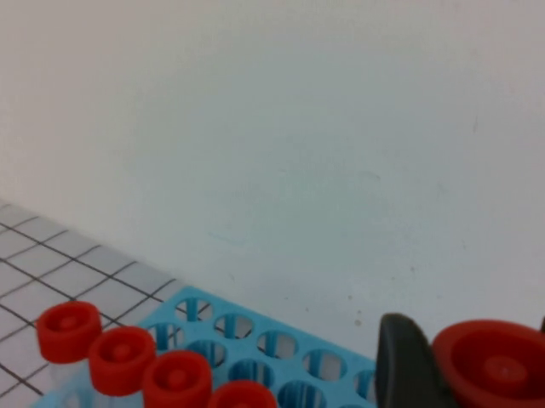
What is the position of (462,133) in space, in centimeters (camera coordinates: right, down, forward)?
(9.8, -3.9, 25.8)

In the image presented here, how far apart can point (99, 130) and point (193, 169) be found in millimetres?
105

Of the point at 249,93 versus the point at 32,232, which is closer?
the point at 249,93

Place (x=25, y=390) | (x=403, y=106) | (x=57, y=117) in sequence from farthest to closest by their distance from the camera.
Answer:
(x=57, y=117) → (x=25, y=390) → (x=403, y=106)

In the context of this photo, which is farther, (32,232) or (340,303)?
(32,232)

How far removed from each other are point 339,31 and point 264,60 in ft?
0.173

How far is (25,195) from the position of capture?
53.3 centimetres

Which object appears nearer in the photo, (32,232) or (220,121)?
(220,121)

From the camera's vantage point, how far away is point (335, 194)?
0.314 m

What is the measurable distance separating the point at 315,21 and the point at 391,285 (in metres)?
0.161

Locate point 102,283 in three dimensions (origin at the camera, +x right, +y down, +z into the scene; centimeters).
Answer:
(-13.8, 6.2, 43.7)

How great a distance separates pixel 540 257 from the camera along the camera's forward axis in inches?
10.20

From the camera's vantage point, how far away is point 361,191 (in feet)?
0.996

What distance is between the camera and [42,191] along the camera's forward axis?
0.510 metres

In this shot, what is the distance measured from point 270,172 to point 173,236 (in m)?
0.120

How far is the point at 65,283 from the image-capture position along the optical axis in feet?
1.446

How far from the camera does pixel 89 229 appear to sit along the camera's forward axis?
48.3cm

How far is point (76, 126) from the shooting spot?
439 mm

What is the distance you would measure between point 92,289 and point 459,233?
11.71 inches

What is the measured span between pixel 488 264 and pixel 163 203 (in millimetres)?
241

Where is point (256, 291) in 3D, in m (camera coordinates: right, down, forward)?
(-0.007, 0.061, 0.384)

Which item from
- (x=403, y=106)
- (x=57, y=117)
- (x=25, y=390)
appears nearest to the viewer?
(x=403, y=106)

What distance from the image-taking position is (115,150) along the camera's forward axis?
1.382 feet
